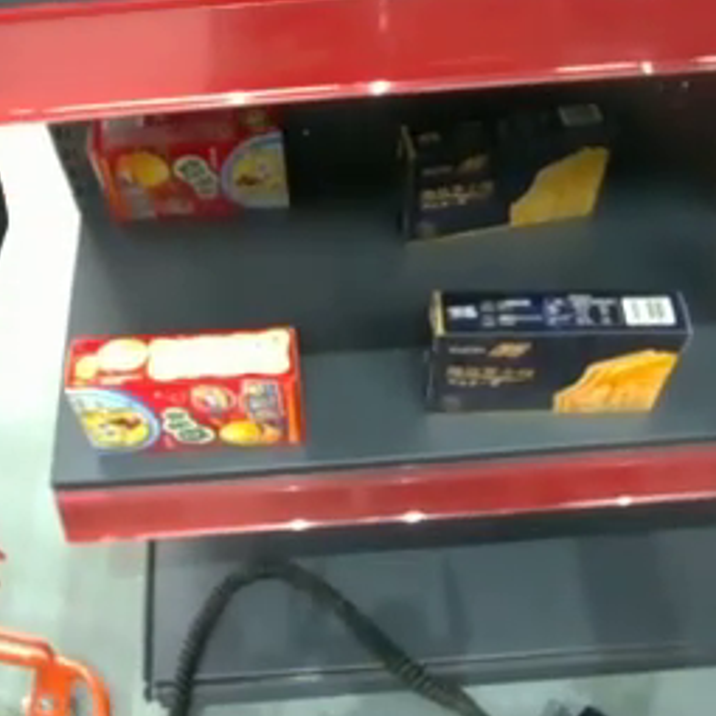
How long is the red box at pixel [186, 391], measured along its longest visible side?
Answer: 16.6 centimetres end to end.
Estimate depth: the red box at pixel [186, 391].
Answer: The depth is 66.0 centimetres.
